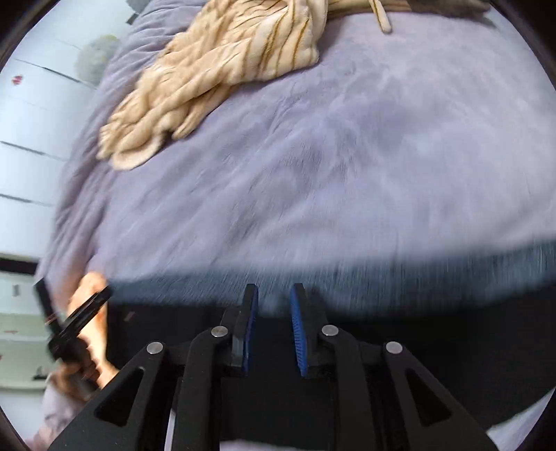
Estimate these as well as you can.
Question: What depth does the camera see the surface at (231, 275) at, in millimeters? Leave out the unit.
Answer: 208

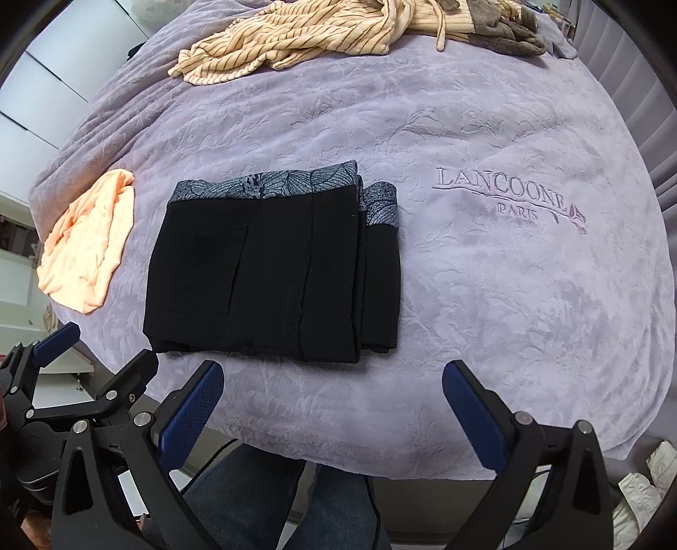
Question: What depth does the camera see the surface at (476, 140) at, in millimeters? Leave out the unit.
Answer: 274

